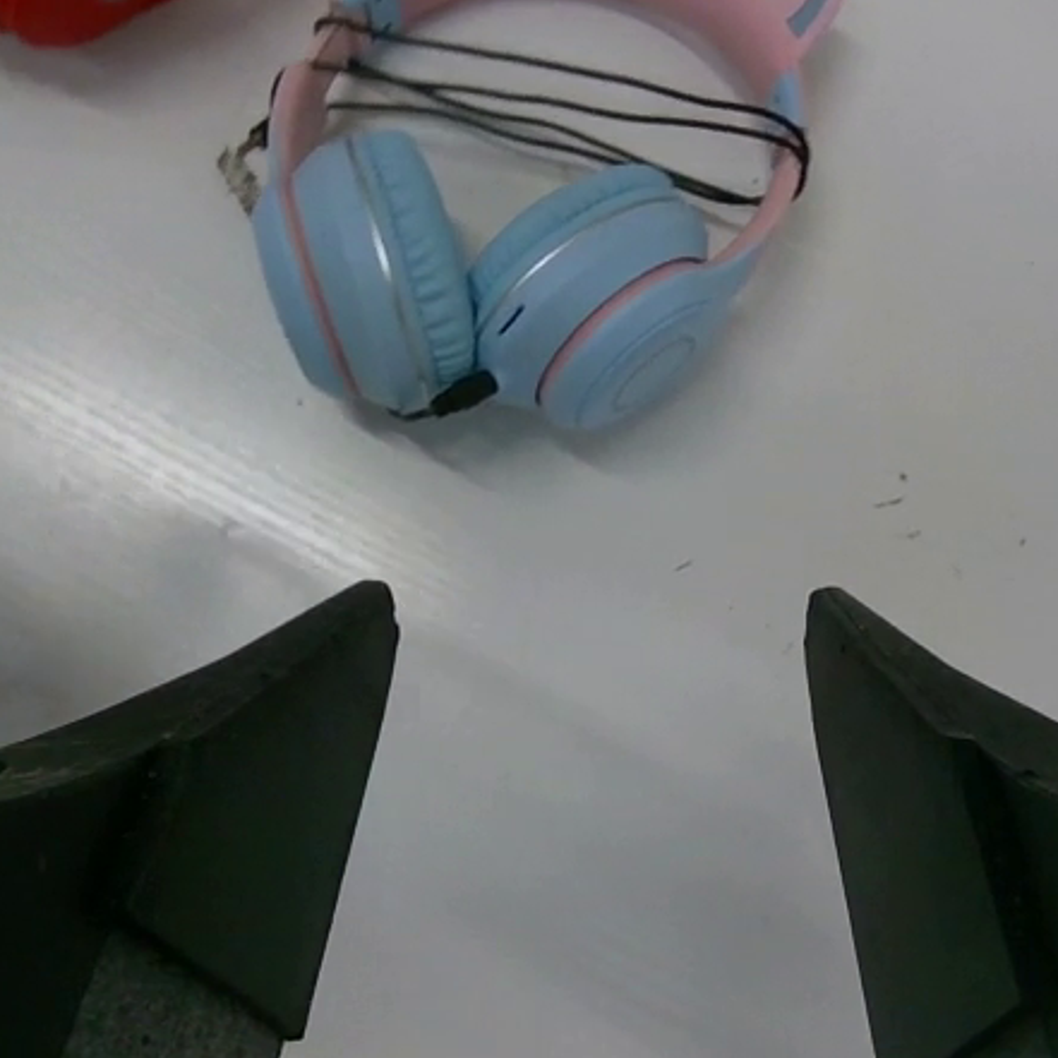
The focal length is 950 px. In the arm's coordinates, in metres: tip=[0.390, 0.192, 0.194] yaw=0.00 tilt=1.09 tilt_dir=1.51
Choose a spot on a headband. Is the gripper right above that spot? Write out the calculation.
Headband: pixel (764, 10)
Spot straight below the gripper: (550, 653)
Error right in the image ~ 0.068 m
Error up in the image ~ 0.225 m
Image right, in the arm's axes = (cos(yaw), sin(yaw)) = (cos(0.00), sin(0.00)) = (1.000, 0.000)
Image up, in the arm's axes = (-sin(yaw), cos(yaw)) = (0.000, 1.000)
Move = error right * image right + error up * image up = 0.068 * (1.000, 0.000) + 0.225 * (0.000, 1.000) = (0.068, 0.225) m
Goal = tip + move = (0.390, 0.192) + (0.068, 0.225) = (0.458, 0.417) m
Length of the move = sqrt(0.068**2 + 0.225**2) = 0.235 m
Lined up (within 0.02 m)? 0.235 >= 0.02, so no
